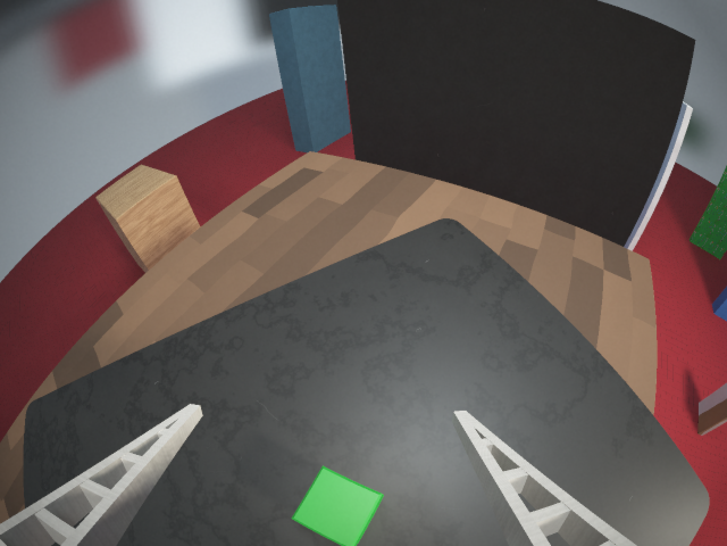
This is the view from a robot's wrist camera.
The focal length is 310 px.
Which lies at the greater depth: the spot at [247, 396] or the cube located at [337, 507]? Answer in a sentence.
The spot at [247, 396] is more distant.
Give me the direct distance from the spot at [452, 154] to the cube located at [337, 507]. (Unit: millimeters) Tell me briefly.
approx 531 mm
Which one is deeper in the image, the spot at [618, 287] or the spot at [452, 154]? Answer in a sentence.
The spot at [452, 154] is the farther one.
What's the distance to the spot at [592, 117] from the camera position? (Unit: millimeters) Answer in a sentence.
It's 315 mm away.
